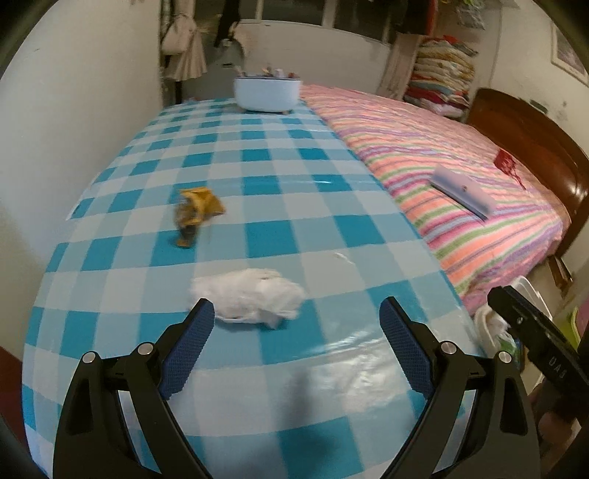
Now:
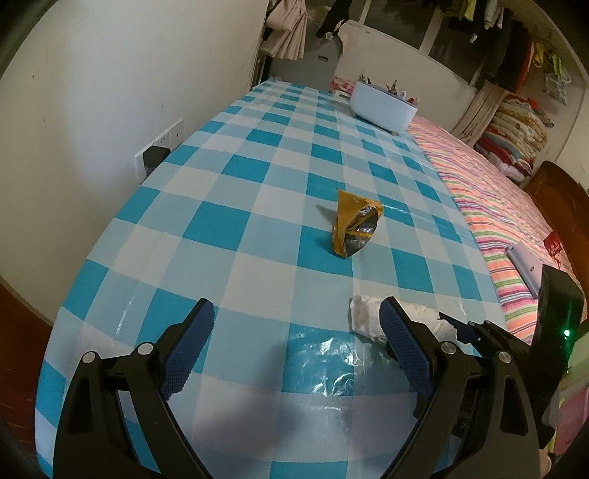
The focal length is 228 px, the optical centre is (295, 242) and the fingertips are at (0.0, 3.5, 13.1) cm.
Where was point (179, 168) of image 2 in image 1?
[80, 220]
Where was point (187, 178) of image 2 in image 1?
[85, 225]
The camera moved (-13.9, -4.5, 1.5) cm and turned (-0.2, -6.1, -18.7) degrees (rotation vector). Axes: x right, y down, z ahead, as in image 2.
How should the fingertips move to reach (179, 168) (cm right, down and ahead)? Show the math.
Match in image 1: (80, 220)
Lens distortion: too large to triangulate
Depth by eye ≈ 26.2 cm
Right of the camera ≈ -15.5 cm
Down from the camera ≈ -9.8 cm
Offset = (right, down, depth) − fingertips = (-15.5, -9.8, 26.2) − (0.0, 3.5, 13.1) = (-15.5, -13.3, 13.1) cm
Is that point where the fingertips would close? no
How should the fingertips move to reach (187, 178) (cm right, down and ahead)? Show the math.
Match in image 1: (85, 225)
Lens distortion: too large to triangulate
Depth by eye ≈ 25.2 cm
Right of the camera ≈ -13.4 cm
Down from the camera ≈ -8.0 cm
Offset = (right, down, depth) − fingertips = (-13.4, -8.0, 25.2) − (0.0, 3.5, 13.1) = (-13.4, -11.5, 12.1) cm
Is that point where the fingertips would close? no
